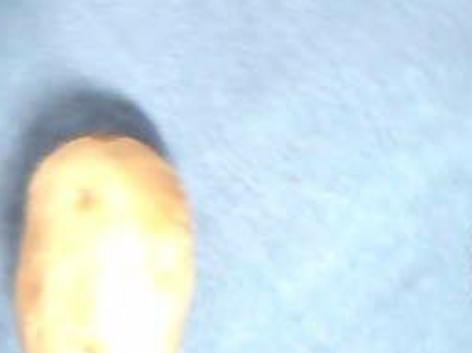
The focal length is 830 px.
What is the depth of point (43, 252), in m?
0.270
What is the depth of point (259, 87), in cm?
31.9
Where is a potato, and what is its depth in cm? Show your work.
Position in the image: (107, 265)
Endpoints: (17, 270), (192, 292)
Apparent span = √((192 - 17)² + (292 - 270)²) = 176 px
True span ≈ 5.9 cm
Distance from the camera = focal length × true span / apparent span = 830 × 5.9 / 176 = 27.8 cm
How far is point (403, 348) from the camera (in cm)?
33.4
